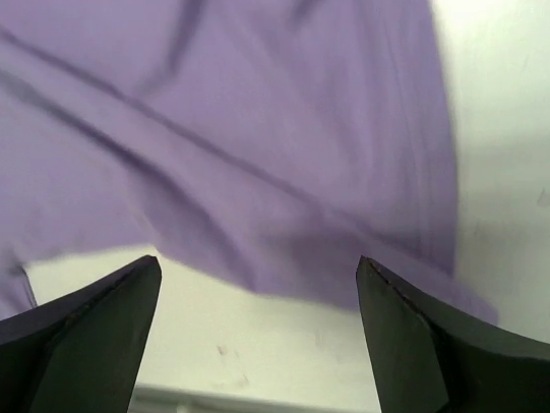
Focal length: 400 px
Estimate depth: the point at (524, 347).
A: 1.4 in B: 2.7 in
B: 2.7 in

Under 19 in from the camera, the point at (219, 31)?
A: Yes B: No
A: Yes

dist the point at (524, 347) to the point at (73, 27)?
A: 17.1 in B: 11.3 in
B: 11.3 in

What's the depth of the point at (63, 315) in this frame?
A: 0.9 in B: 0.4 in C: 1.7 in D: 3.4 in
D: 3.4 in

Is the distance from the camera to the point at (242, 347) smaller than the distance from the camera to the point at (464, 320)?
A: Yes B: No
B: No

